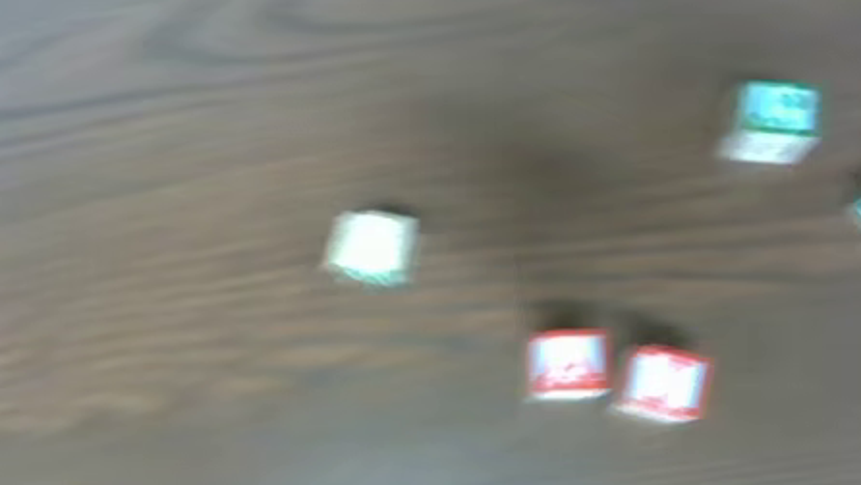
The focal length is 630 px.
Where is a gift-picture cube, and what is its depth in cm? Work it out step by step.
Position in the image: (773, 136)
Edge pixels: (768, 161), (773, 82)
Size in pixels = sqrt((773 - 768)^2 + (161 - 82)^2) = 79 px
Physical size ≈ 4.0 cm
Depth = focal length * physical size / size in pixels = 630 * 4.0 / 79 = 31.9 cm
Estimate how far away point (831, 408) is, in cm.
30.4
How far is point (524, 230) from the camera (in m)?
0.354
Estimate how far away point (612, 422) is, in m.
0.322
